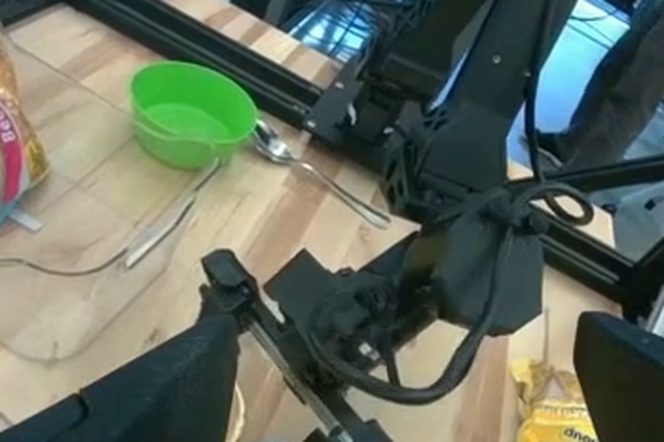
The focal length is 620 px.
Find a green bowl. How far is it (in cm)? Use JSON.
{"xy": [194, 109], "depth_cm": 61.3}
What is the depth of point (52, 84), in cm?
57.5
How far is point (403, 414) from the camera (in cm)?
47.9
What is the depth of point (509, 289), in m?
0.31
